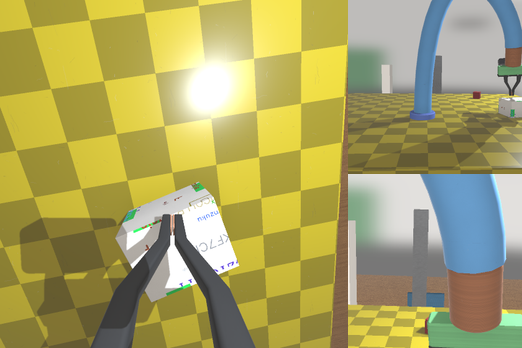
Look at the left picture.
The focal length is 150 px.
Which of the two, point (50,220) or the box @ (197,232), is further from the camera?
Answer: Point (50,220)
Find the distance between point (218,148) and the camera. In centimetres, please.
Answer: About 19.1 centimetres
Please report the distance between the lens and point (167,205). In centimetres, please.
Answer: About 16.2 centimetres
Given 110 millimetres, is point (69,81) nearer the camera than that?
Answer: No
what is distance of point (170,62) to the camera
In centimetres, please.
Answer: About 16.8 centimetres
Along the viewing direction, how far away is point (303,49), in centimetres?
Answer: About 17.6 centimetres
